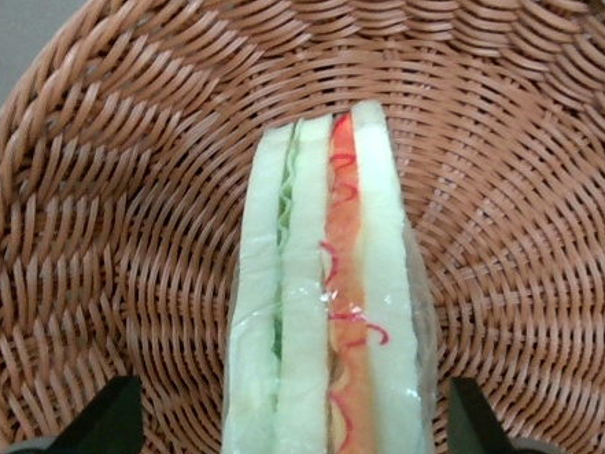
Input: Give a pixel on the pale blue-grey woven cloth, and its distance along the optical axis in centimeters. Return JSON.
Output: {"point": null, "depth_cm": null}
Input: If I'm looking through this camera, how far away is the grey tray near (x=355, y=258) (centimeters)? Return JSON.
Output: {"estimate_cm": null}
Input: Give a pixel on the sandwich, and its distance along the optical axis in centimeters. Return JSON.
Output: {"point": [328, 349], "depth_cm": 13.5}
